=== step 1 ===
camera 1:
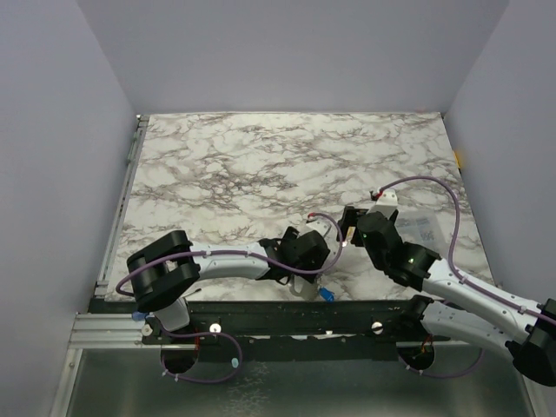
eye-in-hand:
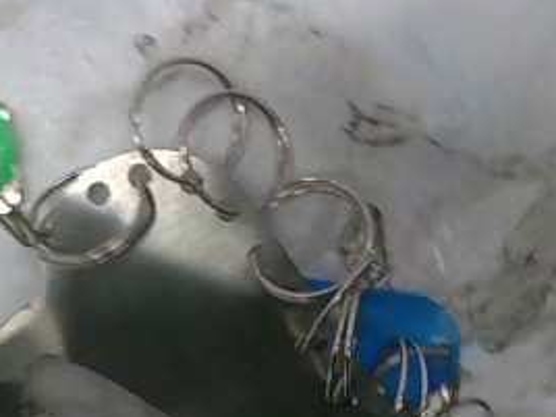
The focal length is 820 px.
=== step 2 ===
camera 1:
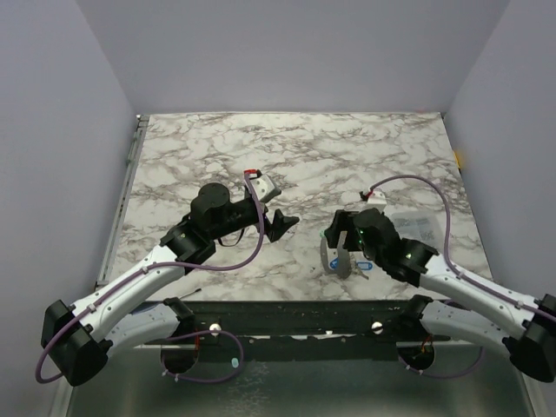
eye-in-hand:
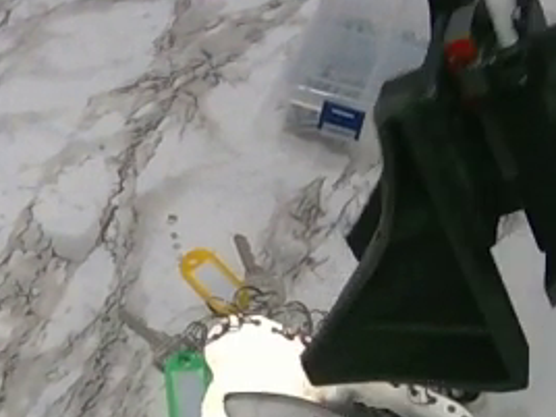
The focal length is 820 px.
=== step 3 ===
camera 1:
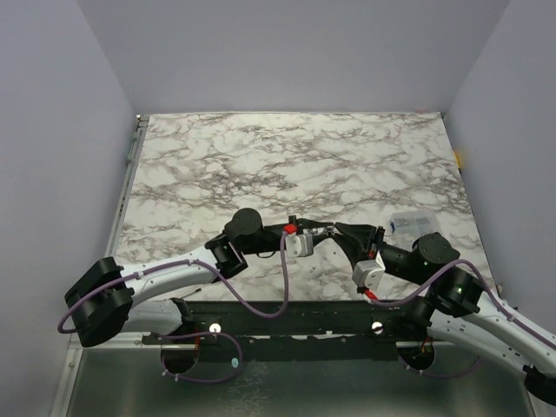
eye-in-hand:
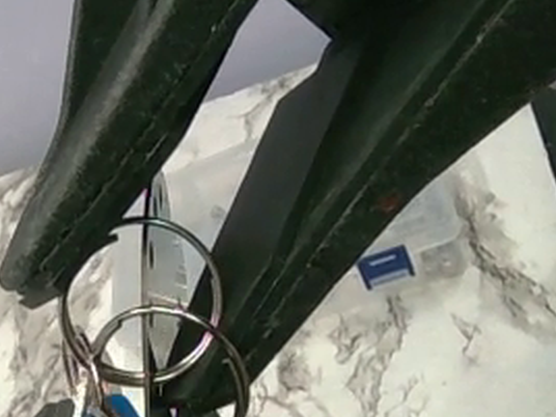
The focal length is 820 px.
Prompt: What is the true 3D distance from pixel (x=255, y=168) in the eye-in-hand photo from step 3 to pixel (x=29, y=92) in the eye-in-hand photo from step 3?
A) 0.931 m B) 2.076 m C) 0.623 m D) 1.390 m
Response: C

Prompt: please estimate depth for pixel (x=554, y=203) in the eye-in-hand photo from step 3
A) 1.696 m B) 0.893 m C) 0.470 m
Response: C

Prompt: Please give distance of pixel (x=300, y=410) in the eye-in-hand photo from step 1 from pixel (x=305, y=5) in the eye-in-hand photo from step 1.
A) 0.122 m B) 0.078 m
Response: B

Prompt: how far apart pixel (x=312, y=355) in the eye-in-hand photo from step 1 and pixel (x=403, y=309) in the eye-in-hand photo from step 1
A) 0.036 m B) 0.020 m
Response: B

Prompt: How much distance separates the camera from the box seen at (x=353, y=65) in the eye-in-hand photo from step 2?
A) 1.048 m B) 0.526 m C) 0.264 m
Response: B

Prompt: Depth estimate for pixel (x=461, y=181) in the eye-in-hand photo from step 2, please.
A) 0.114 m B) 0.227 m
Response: B

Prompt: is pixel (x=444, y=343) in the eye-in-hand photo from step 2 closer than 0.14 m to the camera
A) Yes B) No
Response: B

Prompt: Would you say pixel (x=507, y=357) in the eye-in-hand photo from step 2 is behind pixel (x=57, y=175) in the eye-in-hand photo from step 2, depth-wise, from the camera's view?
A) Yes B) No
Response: B

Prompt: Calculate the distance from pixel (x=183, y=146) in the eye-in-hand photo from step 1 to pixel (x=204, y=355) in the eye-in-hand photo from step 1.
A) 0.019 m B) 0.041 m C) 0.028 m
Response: B

